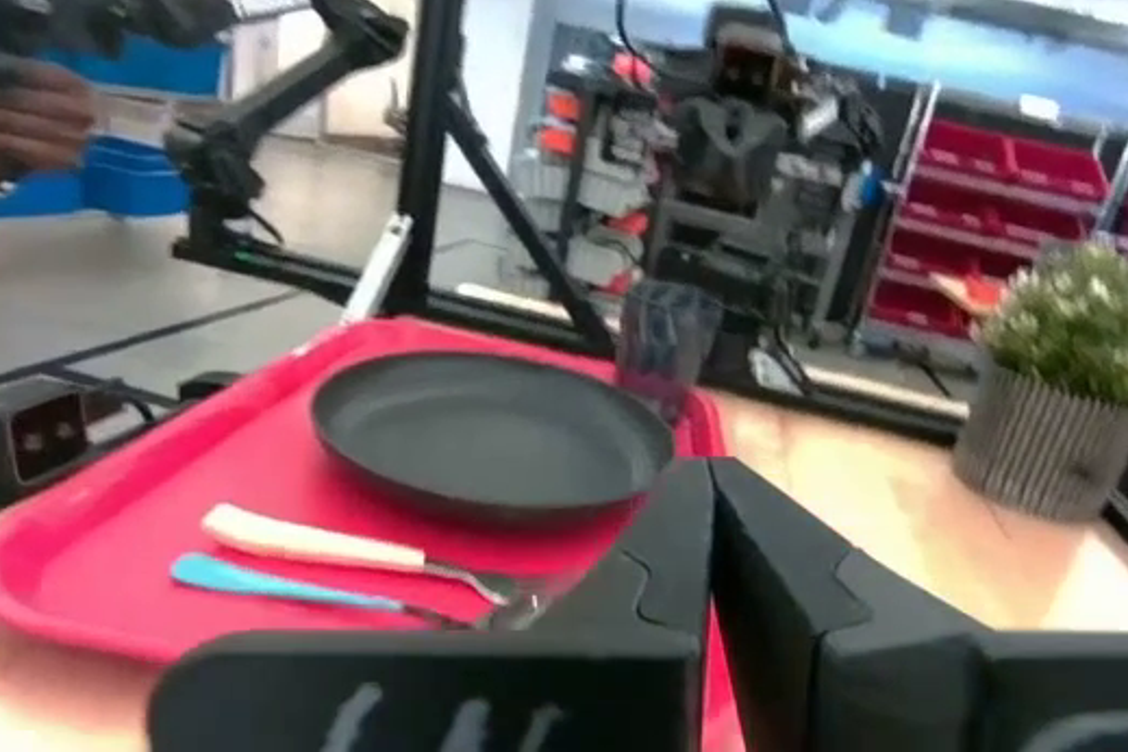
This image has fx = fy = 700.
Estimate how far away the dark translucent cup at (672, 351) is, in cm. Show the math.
True span: about 7.4 cm
Edges: (620, 332), (702, 362)
Span in pixels = sqrt((702 - 620)^2 + (362 - 332)^2) = 87 px
Distance from the camera = focal length * true span / span in pixels = 700 * 7.4 / 87 = 59.5 cm
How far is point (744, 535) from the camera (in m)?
0.079
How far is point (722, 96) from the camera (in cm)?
51.1
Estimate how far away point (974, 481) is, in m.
0.623
